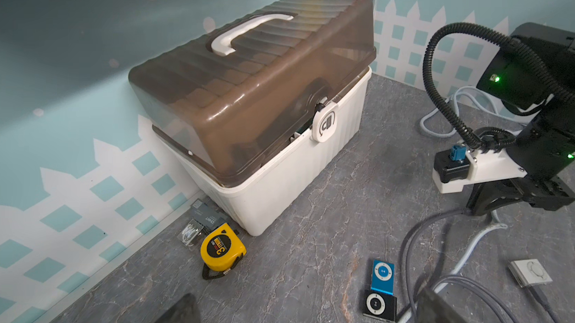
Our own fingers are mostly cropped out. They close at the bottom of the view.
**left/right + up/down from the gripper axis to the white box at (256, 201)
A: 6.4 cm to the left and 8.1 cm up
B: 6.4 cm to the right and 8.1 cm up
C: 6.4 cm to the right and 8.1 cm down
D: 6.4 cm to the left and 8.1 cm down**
D

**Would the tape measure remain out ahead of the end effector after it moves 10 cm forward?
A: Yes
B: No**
A

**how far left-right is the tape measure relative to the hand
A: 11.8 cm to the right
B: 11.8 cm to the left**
B

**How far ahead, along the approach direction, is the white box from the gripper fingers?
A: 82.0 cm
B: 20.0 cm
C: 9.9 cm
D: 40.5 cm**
B

